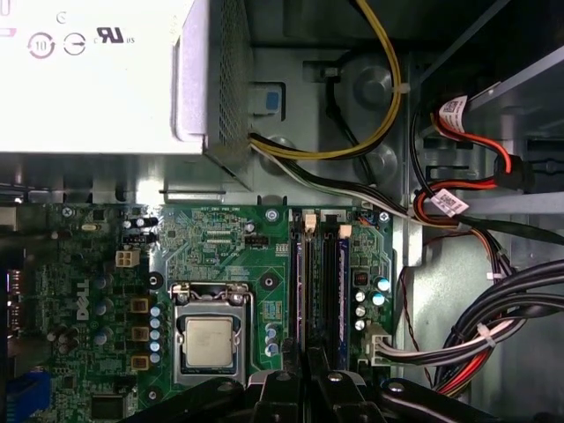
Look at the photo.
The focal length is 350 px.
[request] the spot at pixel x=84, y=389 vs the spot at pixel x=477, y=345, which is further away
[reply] The spot at pixel x=84, y=389.
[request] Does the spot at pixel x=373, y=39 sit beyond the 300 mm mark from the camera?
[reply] No.
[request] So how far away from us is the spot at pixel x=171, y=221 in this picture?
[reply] About 226 mm.
